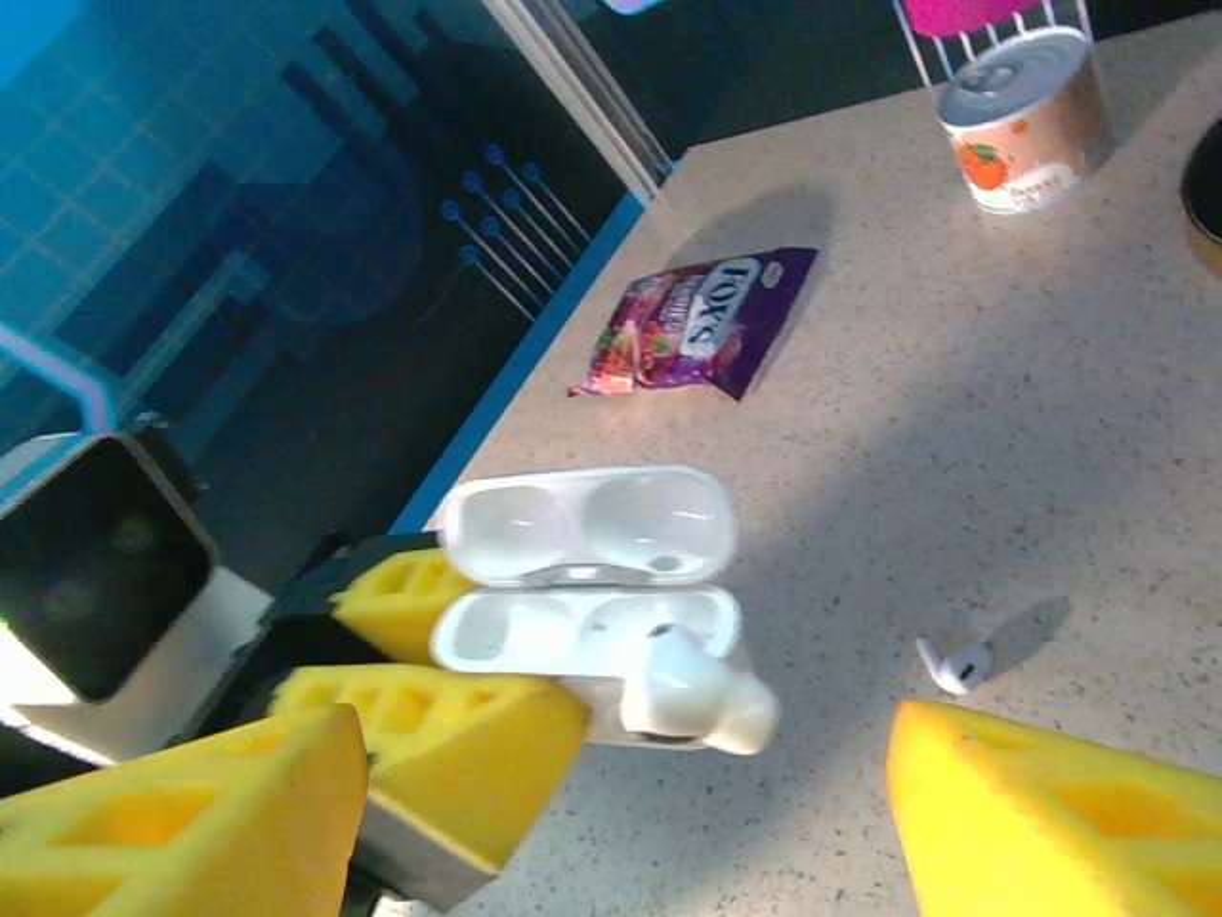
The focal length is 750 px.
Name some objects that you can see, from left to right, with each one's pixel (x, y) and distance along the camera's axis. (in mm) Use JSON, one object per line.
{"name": "white wireless earbud", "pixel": [674, 688], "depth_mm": 120}
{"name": "purple candy bag", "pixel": [715, 323], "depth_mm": 495}
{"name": "white wireless earbud", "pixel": [961, 673], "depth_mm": 288}
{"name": "tin can", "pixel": [1026, 123], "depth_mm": 387}

